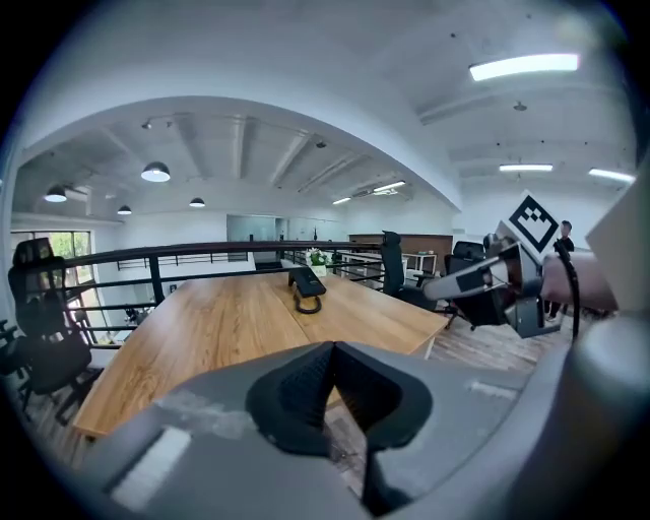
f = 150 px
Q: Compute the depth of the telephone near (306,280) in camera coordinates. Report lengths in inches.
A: 28.2 inches
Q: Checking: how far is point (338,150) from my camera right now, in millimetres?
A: 3165 millimetres
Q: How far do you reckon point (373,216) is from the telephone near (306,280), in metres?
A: 5.422 metres
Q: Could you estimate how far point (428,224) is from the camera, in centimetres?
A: 435.8 centimetres
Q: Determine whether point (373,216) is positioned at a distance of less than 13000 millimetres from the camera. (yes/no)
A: yes
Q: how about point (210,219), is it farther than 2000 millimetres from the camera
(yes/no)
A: yes
